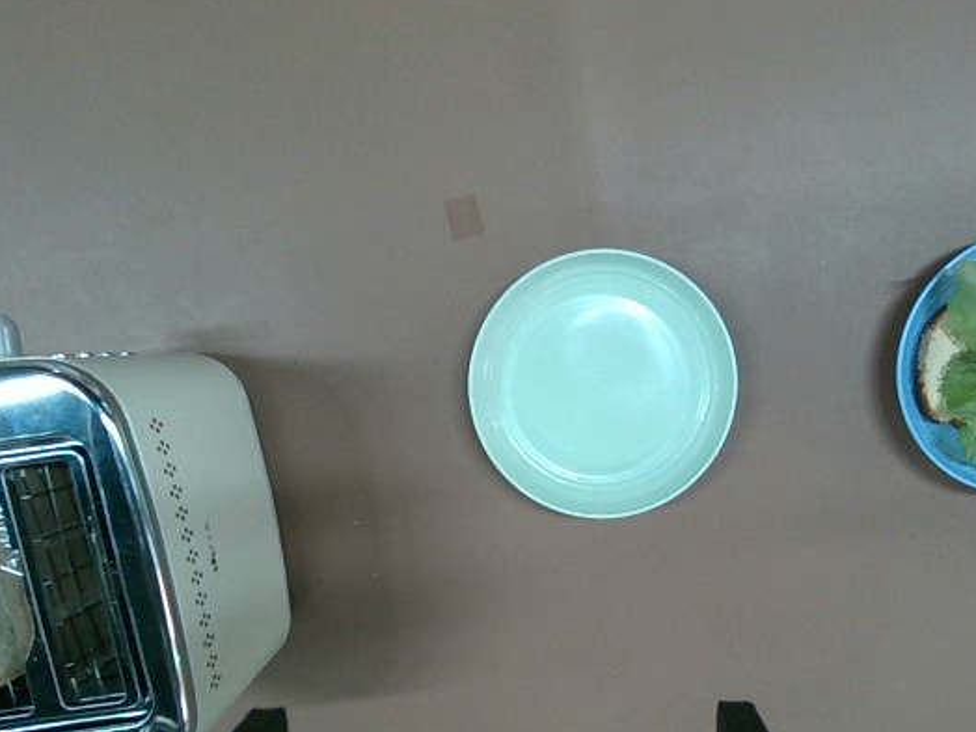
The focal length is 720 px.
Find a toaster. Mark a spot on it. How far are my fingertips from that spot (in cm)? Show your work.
Where the fingertips would meet: pixel (508, 720), depth ≈ 16.4 cm
Toaster: pixel (213, 533), depth ≈ 45.0 cm
Forward = object depth − fingertip depth = 45.0 − 16.4 = 28.6 cm
Right of the fingertips ≈ -20.3 cm
Down from the fingertips ≈ -0.8 cm
Distance = √(forward² + right² + down²) = √(28.6² + (-20.3)² + (-0.8)²) = 35.1 cm
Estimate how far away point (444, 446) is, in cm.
56.3
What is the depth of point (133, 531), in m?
0.387
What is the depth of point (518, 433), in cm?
55.0
